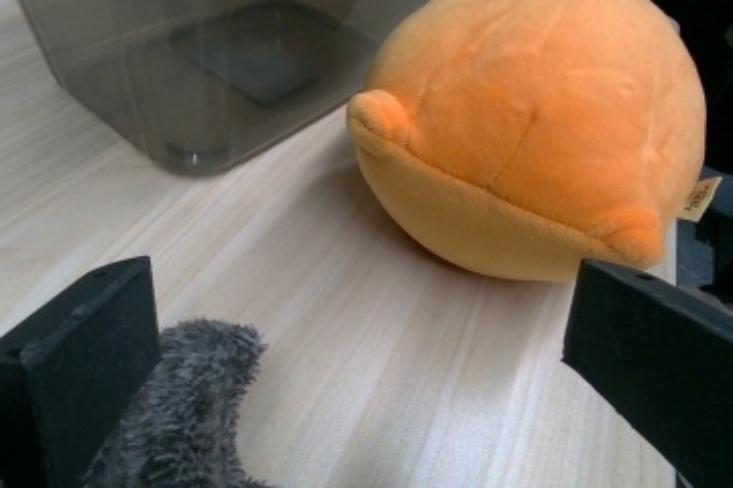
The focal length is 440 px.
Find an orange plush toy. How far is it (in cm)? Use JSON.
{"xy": [526, 112], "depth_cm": 13.2}
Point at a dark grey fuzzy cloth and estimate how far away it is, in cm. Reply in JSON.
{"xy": [170, 450], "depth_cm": 9.2}
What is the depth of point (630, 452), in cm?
15.7
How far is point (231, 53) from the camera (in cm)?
17.0
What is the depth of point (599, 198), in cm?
13.1
